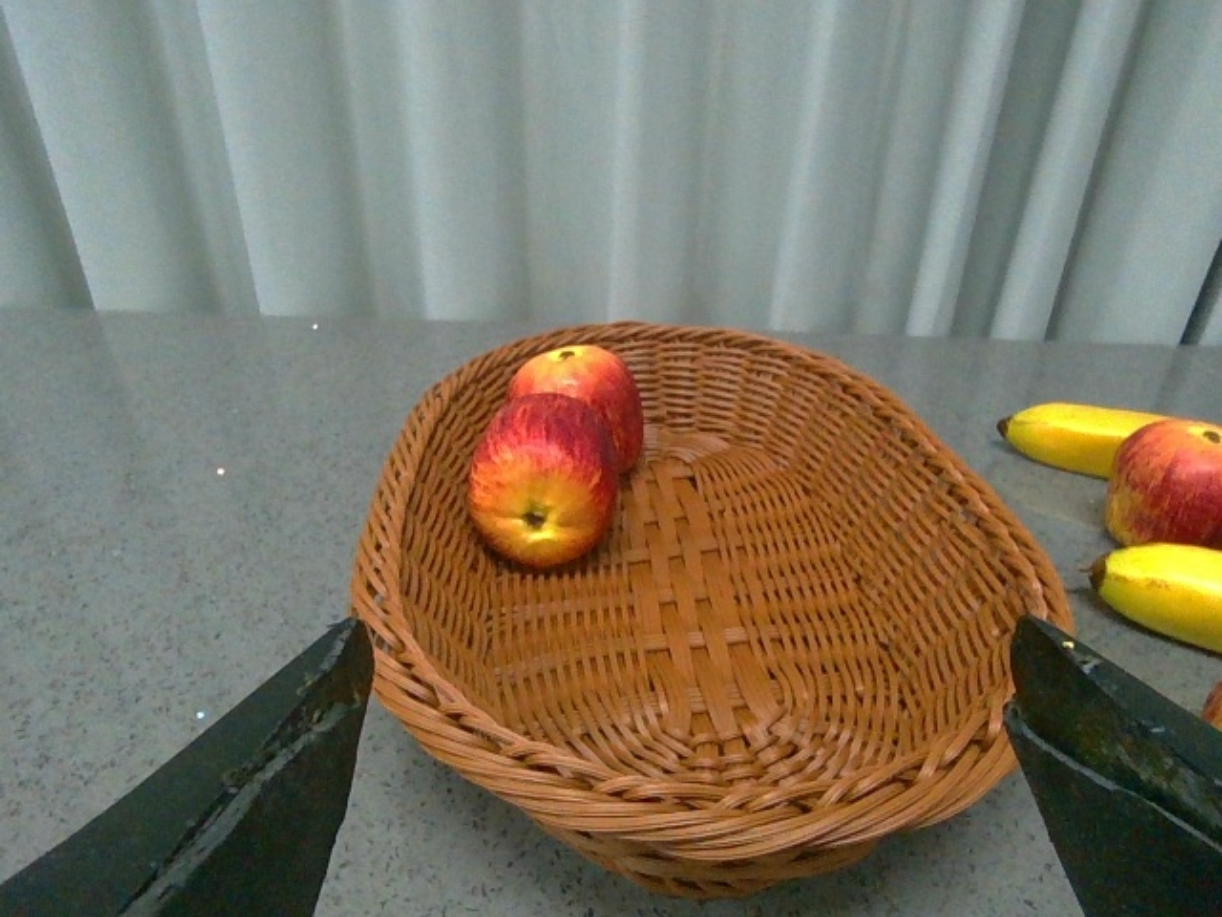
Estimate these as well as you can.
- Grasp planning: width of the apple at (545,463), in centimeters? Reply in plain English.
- Measured across, the apple at (545,463) comes to 6.3 centimeters.
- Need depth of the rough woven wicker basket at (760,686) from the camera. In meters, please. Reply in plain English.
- From the lens, the rough woven wicker basket at (760,686) is about 0.281 meters away.
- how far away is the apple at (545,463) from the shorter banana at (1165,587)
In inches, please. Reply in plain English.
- Measured point to point, the shorter banana at (1165,587) and the apple at (545,463) are 10.5 inches apart.
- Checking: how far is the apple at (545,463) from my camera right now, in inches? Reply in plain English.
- The camera is separated from the apple at (545,463) by 12.2 inches.
